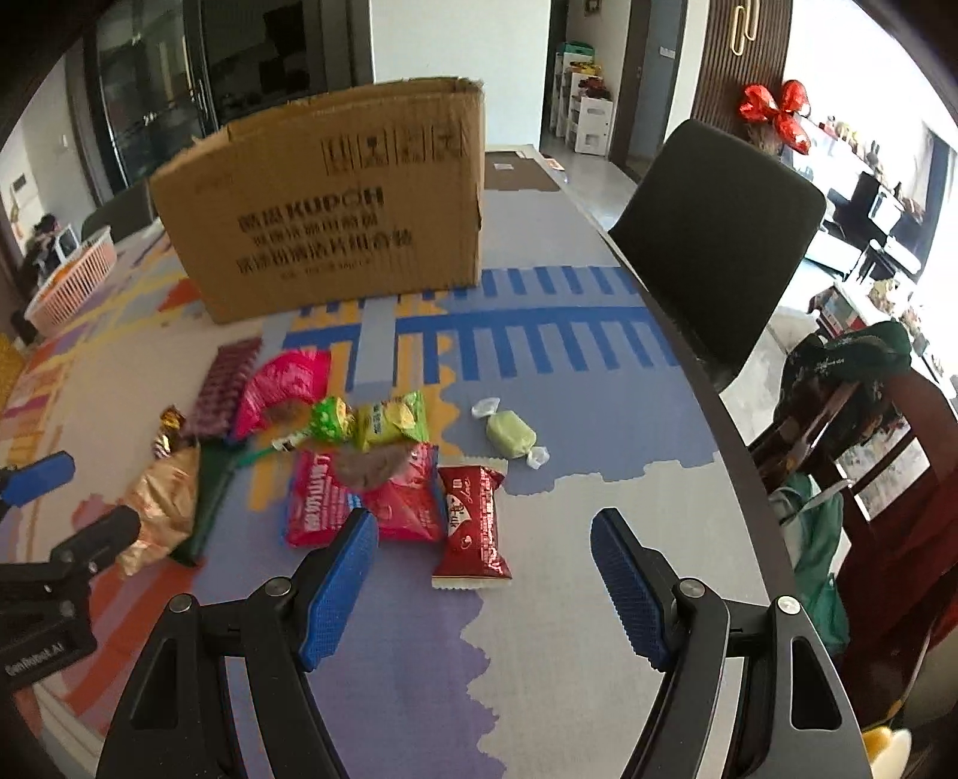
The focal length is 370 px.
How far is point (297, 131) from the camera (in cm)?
14.4
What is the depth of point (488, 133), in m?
1.091
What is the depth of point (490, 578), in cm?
15.1
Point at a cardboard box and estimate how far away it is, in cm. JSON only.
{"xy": [351, 193], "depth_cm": 18.8}
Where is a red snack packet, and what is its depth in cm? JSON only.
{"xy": [470, 564], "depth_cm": 14.9}
